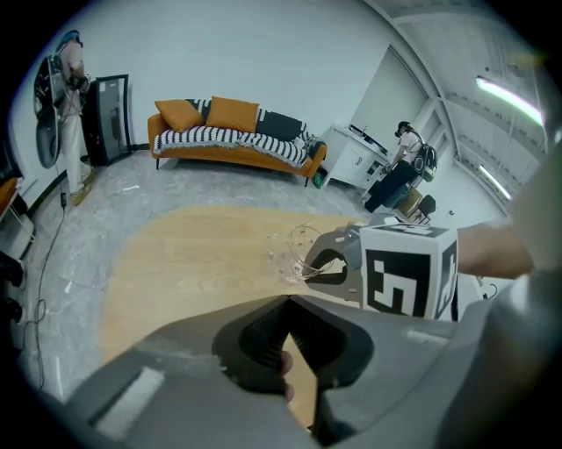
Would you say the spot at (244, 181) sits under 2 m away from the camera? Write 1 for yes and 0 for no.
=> 1
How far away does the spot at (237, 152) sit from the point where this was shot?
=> The depth at the spot at (237, 152) is 1.01 m.
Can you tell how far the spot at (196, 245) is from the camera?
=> The spot at (196, 245) appears at a camera distance of 0.24 m.
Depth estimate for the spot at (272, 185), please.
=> The distance between the lens and the spot at (272, 185) is 1.32 m.
